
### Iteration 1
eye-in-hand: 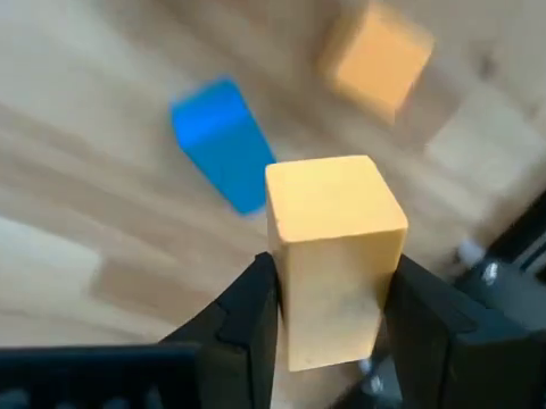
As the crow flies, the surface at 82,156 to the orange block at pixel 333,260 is 5.6 inches.

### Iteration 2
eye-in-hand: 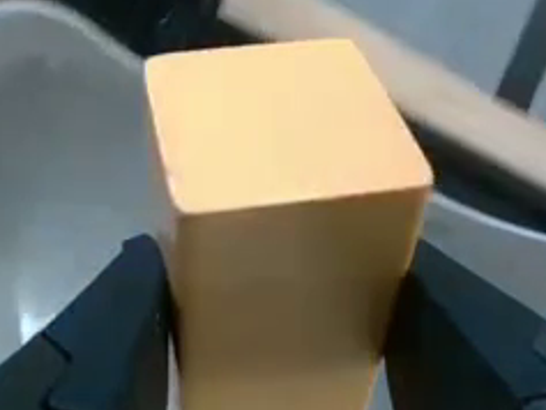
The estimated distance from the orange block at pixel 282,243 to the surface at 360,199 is 0.4 inches.
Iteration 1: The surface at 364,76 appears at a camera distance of 5.4 inches.
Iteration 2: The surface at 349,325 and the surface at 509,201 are 7.7 inches apart.
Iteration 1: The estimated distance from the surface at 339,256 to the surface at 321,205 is 0.5 inches.
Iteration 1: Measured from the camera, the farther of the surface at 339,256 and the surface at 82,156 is the surface at 82,156.
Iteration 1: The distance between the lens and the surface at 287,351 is 4.1 inches.
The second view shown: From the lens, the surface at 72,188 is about 9.4 inches away.
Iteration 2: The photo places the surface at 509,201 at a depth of 10.9 inches.
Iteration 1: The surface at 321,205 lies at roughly 3.3 inches from the camera.
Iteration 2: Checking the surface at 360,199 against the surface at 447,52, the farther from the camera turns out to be the surface at 447,52.
